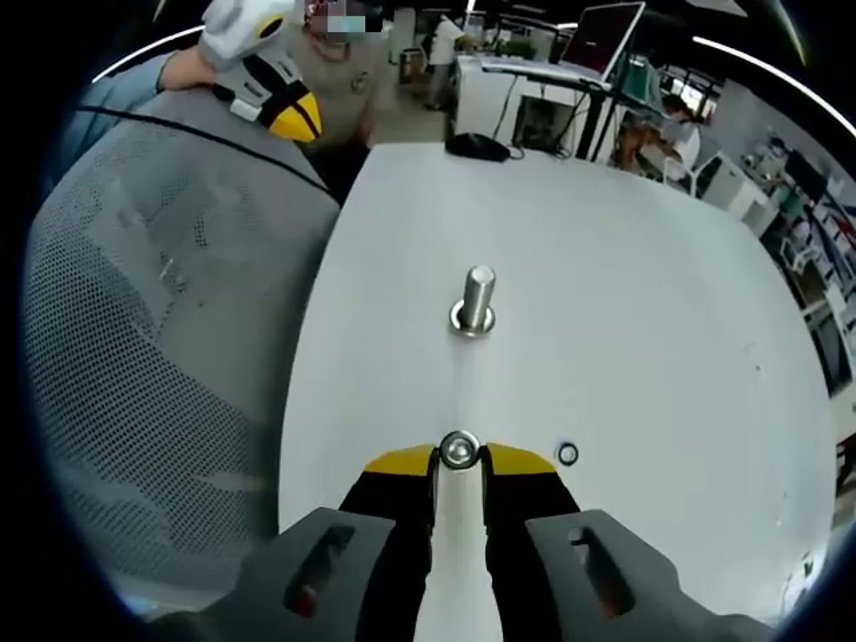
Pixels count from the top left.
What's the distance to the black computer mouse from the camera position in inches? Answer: 16.4 inches.
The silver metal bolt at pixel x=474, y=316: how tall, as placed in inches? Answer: 2.7 inches.
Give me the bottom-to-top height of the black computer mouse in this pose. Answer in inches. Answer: 1.3 inches.
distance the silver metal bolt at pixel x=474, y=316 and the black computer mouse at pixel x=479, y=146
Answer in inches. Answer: 14.0 inches.
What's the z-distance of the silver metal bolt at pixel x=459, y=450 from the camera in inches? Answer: 4.9 inches.
